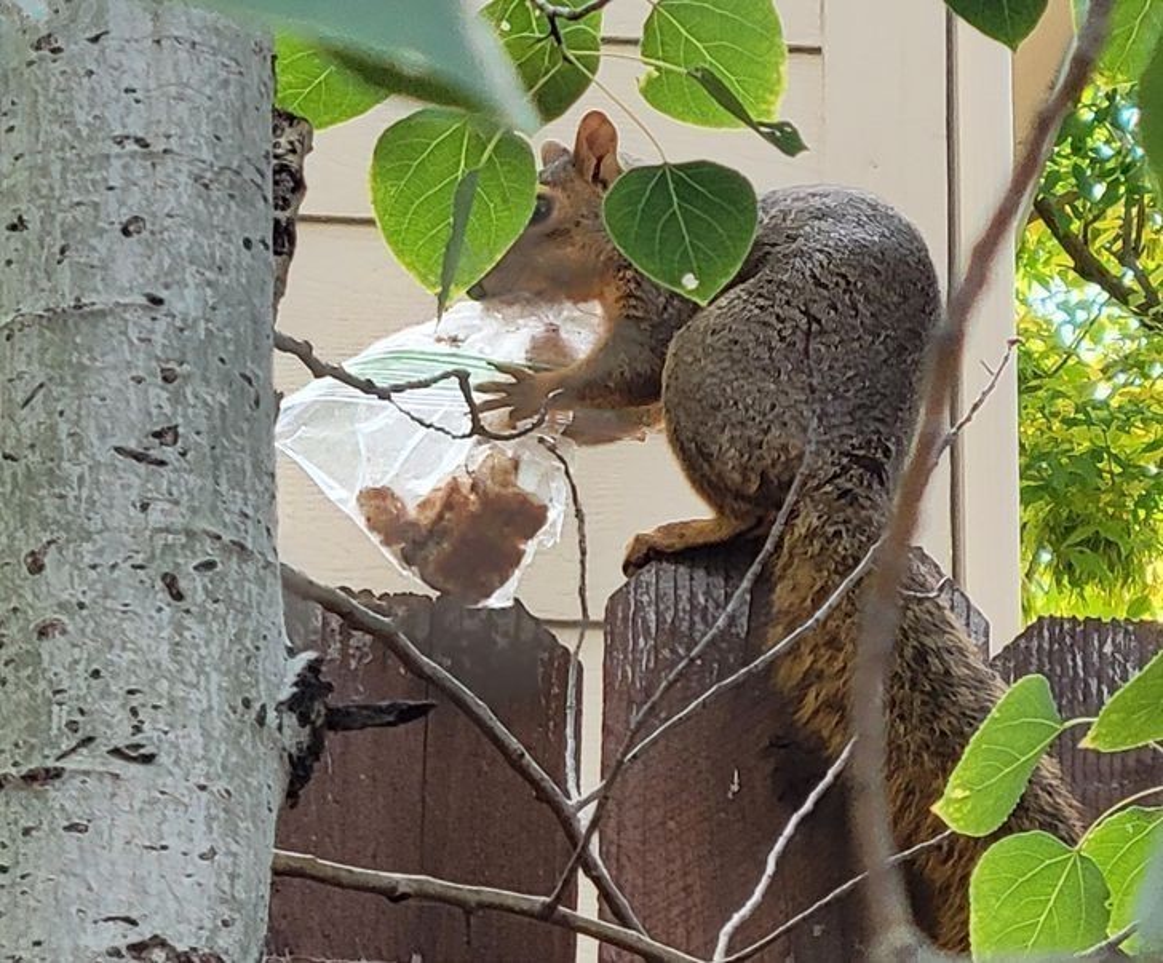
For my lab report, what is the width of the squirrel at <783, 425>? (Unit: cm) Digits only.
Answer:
14
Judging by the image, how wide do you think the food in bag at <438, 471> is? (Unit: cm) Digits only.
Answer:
11
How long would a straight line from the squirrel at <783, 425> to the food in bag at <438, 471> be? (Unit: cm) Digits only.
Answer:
14
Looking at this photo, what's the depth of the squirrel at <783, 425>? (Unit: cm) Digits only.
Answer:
112
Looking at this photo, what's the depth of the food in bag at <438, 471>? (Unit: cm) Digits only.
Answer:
106
